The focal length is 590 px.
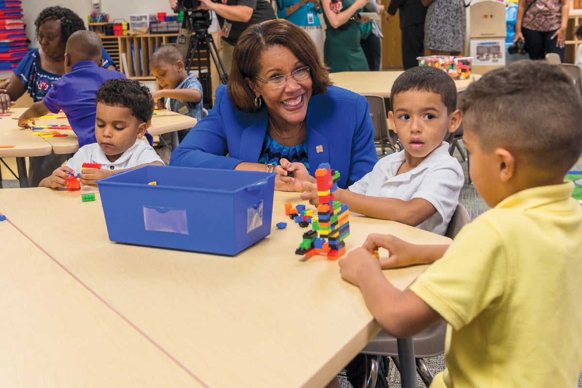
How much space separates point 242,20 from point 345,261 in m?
3.22

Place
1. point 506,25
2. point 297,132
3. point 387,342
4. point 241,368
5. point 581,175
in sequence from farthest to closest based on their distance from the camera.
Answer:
point 506,25
point 581,175
point 297,132
point 387,342
point 241,368

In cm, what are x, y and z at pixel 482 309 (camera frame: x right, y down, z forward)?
(27, 16, 84)

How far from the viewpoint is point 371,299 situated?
0.92 meters

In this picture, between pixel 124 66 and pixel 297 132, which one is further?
pixel 124 66

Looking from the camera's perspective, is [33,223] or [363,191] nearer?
[33,223]

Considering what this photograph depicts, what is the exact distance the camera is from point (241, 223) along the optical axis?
44.8 inches

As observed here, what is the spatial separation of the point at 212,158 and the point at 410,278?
3.15 feet

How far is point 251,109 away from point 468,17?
5183mm

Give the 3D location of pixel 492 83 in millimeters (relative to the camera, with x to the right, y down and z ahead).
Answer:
(301, -166, 881)

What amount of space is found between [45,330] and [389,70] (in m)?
9.18

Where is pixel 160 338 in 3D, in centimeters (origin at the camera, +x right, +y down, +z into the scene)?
(-19, 21, 85)

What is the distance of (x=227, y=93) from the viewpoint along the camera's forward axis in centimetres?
198

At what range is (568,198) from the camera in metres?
0.88

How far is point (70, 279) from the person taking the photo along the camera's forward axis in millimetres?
1073

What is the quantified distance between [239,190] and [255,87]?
879 millimetres

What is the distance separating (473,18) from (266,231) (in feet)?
19.1

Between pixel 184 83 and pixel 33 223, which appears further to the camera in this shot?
pixel 184 83

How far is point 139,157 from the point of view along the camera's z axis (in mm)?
2055

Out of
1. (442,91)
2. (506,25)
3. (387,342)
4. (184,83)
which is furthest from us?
(506,25)

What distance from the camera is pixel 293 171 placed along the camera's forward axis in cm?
160

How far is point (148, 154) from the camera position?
2.07 m

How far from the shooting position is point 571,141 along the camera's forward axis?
0.83 m
